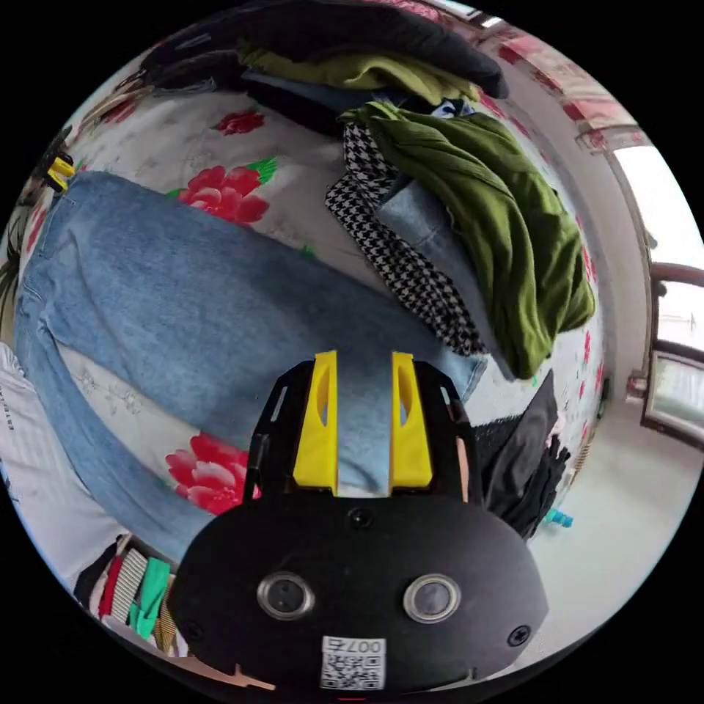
### Which is farther from the spot the photo was taken from, the point at column 385, row 427 or the point at column 243, row 444?
point at column 385, row 427

### Report the depth value at the point at column 276, row 283. Measure in inches. Roughly is fine. Digits only.
8

### In terms of distance from the camera, does the point at column 522, row 260 exceed the point at column 205, row 274?
no

